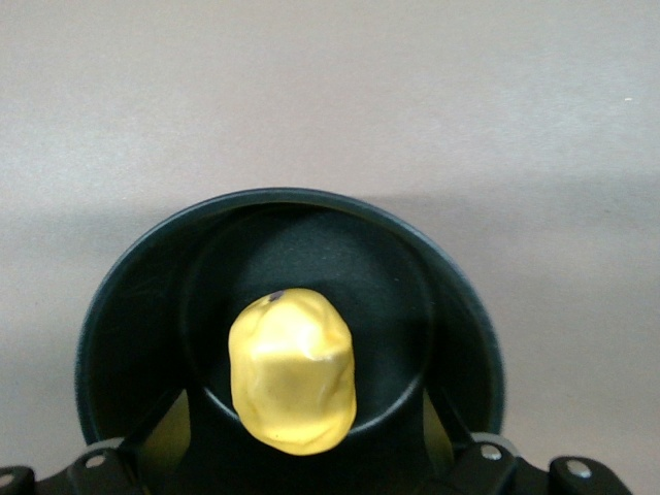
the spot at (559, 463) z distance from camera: 10cm
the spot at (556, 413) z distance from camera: 25cm
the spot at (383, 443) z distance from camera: 24cm
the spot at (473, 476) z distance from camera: 9cm
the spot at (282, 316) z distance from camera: 19cm
